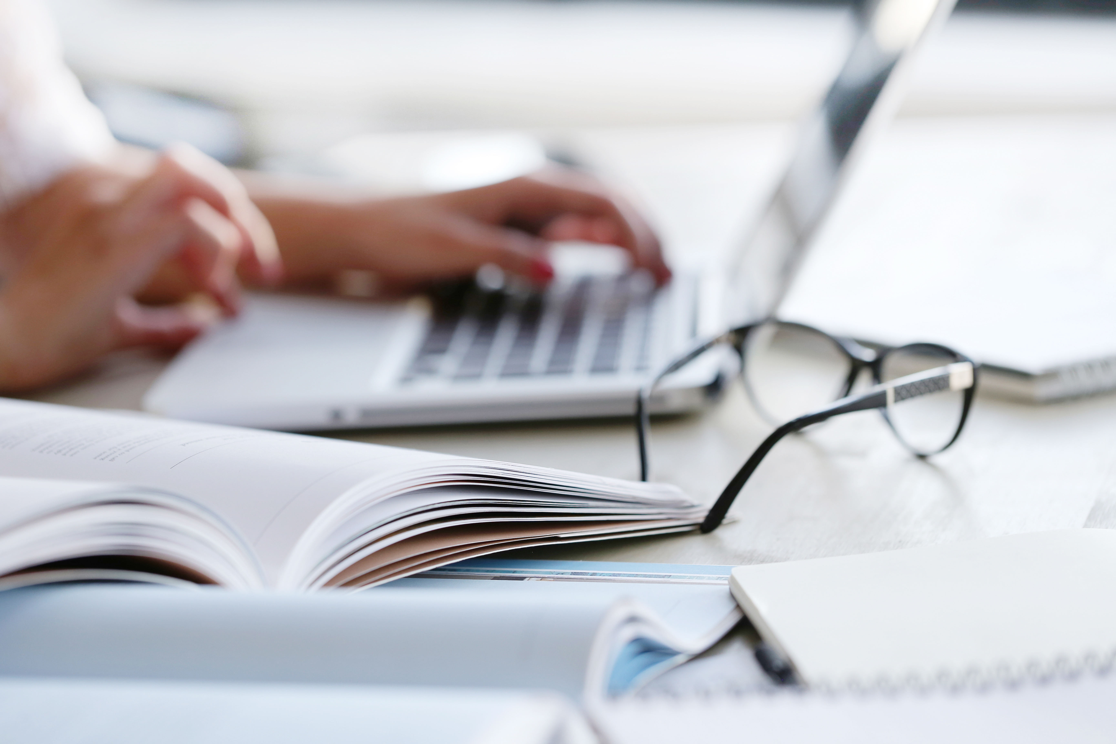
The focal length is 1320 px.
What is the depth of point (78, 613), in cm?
39.3
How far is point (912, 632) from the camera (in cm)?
39.5
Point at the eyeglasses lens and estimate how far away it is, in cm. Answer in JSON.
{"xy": [923, 409], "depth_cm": 56.6}
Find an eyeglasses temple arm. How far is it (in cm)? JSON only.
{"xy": [838, 408], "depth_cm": 49.2}
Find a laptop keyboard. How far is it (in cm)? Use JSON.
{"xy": [538, 331], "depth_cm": 67.9}
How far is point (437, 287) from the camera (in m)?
0.782
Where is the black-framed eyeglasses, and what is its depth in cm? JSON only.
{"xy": [826, 387], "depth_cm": 60.9}
